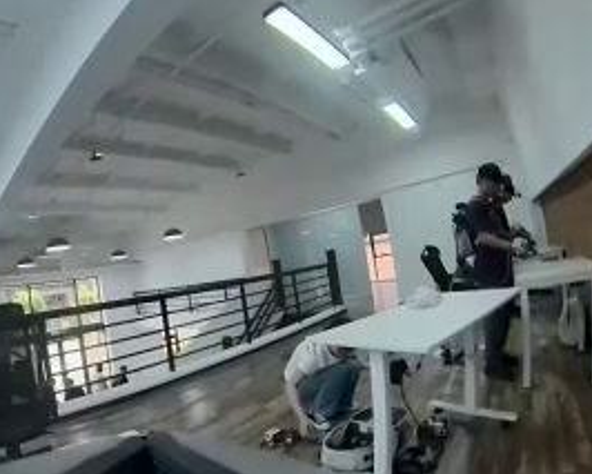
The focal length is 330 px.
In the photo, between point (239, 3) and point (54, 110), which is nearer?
point (54, 110)

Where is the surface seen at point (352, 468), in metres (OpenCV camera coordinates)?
(0.308, 0.964, 1.337)

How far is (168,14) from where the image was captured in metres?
1.063

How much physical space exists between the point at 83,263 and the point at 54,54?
2.827 metres

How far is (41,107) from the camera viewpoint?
1.405m

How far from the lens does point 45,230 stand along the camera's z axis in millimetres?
3315

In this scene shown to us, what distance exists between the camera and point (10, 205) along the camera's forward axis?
7.197ft

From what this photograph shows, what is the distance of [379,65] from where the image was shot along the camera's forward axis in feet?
9.989

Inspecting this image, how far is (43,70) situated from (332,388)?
2423 millimetres

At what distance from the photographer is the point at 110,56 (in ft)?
3.770

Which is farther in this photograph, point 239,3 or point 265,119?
point 265,119

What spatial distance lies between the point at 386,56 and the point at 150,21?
7.823 ft

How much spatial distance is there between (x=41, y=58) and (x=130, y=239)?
2.673 meters

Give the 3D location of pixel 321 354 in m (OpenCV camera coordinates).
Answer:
(0.167, 0.658, 1.922)

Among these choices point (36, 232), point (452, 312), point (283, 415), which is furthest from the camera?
point (36, 232)

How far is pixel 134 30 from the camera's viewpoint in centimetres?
106.7

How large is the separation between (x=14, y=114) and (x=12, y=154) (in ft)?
0.946

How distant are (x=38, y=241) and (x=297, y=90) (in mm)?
3551

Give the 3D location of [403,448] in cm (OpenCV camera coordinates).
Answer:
(56.1, 94.3, 148.3)

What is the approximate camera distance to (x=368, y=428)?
164.9 centimetres

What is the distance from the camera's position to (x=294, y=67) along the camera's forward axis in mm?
3277

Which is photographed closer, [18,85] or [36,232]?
[18,85]

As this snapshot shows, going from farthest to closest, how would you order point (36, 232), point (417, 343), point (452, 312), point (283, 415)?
point (36, 232)
point (283, 415)
point (452, 312)
point (417, 343)
